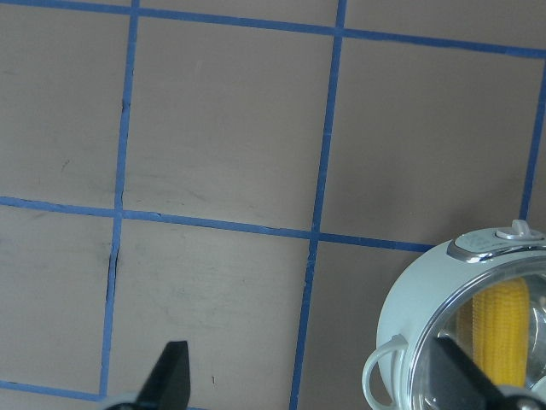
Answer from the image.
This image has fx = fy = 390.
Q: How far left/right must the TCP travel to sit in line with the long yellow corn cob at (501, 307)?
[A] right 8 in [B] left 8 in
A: [A]
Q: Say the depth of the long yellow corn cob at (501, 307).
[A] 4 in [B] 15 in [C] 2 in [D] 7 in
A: [B]
